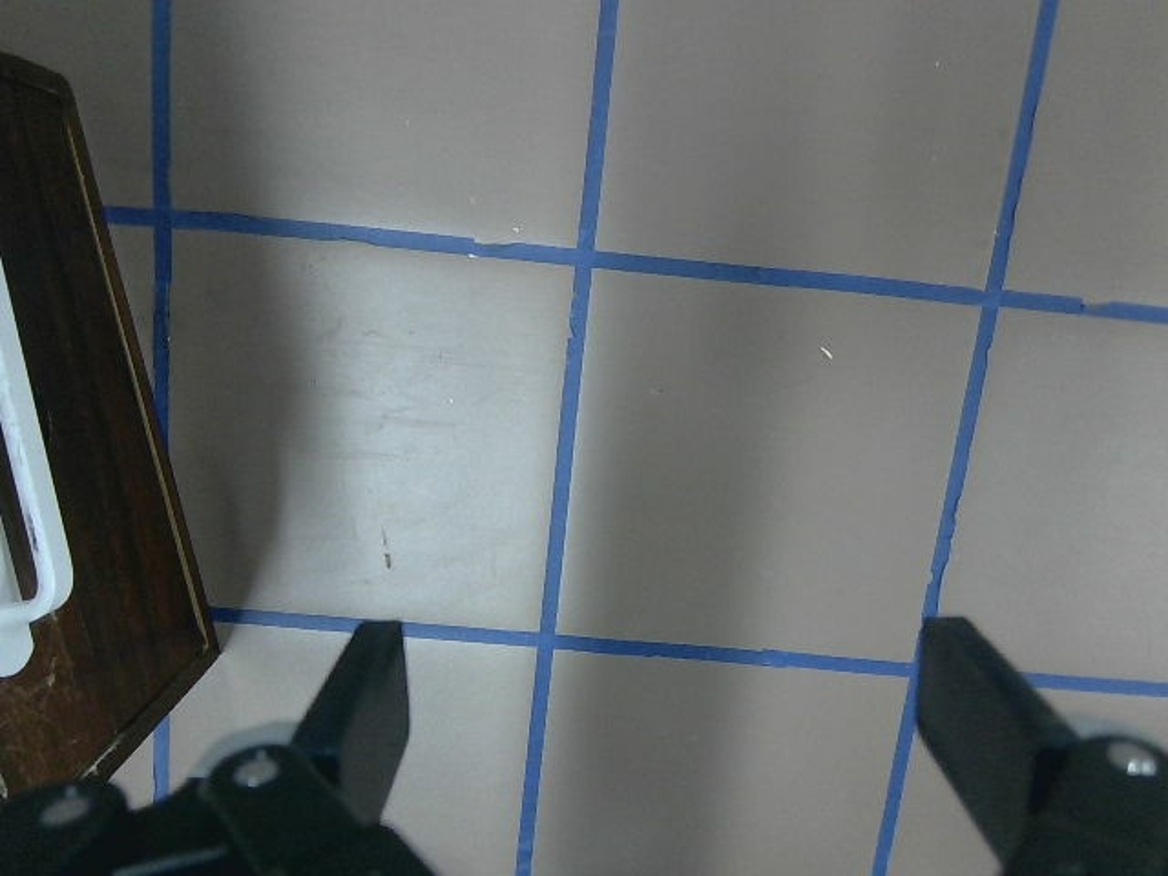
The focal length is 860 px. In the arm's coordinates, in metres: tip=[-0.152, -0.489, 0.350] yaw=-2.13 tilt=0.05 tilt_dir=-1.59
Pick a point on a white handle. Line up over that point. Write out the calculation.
White handle: at (19, 411)
Spot straight below the gripper: (607, 395)
Error right in the image: about -0.230 m
Error up in the image: about 0.021 m
Image right, in the arm's axes = (cos(yaw), sin(yaw)) = (cos(-2.13), sin(-2.13)) = (-0.531, -0.848)
Image up, in the arm's axes = (-sin(yaw), cos(yaw)) = (0.848, -0.531)
Move = error right * image right + error up * image up = -0.230 * (-0.531, -0.848) + 0.021 * (0.848, -0.531) = (0.140, 0.184) m
New position = tip + move = (-0.152, -0.489) + (0.140, 0.184) = (-0.012, -0.305) m
Length of the move = sqrt(0.140^2 + 0.184^2) = 0.231 m
Lined up before moving (within 0.02 m)? 0.231 >= 0.02, so no
